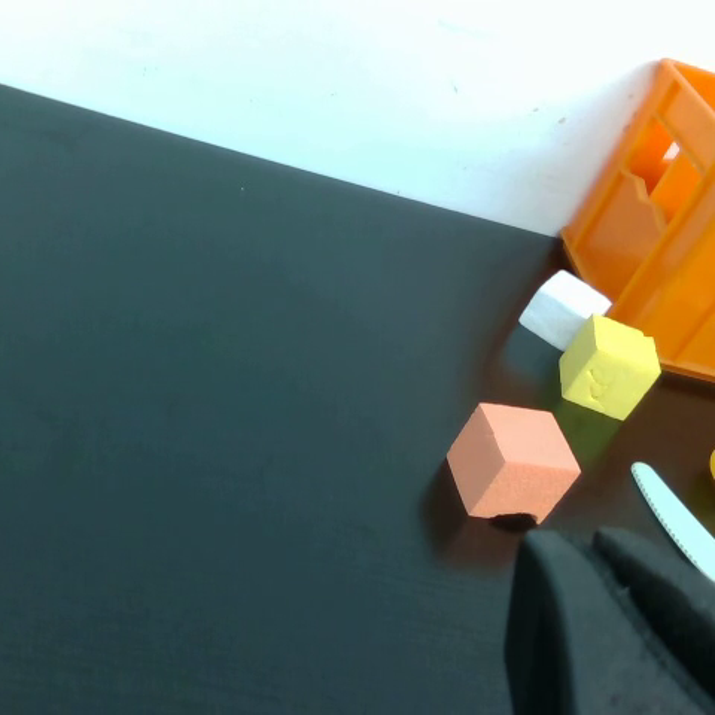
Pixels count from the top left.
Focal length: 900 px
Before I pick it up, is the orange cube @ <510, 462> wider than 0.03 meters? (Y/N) Y.
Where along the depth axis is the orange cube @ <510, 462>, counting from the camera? 15.2 inches.
